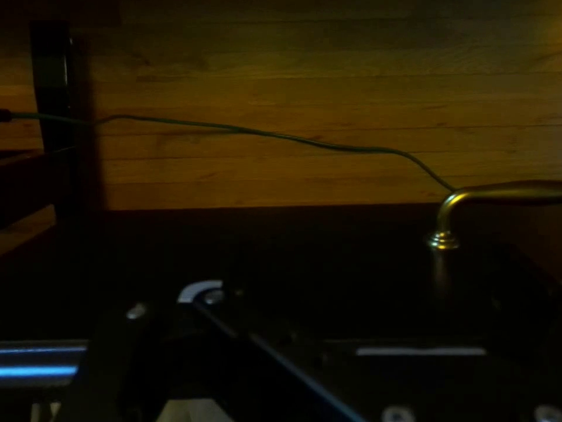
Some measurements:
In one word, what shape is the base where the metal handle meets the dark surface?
Round

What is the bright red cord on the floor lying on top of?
The cord is dark, not bright red; it's on wooden planks

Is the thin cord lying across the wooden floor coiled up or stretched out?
Stretched out

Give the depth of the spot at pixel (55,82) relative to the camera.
94.1 centimeters

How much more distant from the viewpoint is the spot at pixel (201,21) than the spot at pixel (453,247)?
82.2 centimeters

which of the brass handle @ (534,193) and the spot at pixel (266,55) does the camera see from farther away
The spot at pixel (266,55)

